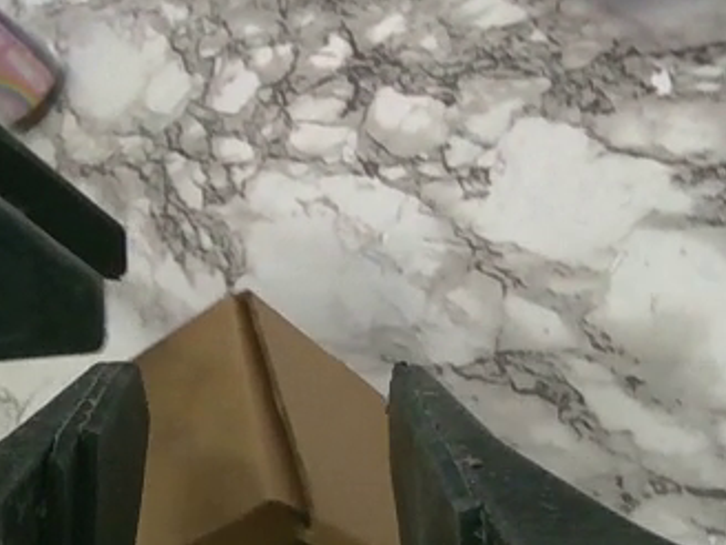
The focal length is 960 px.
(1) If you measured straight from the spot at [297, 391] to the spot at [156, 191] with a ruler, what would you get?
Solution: Roughly 8.6 inches.
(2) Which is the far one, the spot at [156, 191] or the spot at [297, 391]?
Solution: The more distant is the spot at [156, 191].
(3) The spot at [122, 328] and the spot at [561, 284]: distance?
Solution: It's about 6.5 inches.
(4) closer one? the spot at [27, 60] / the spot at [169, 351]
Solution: the spot at [169, 351]
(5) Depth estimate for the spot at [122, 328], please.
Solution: About 13.5 inches.
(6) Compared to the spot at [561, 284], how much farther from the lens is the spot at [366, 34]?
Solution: The gap is 3.8 inches.
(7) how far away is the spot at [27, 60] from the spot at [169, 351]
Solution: Best guess: 12.2 inches.
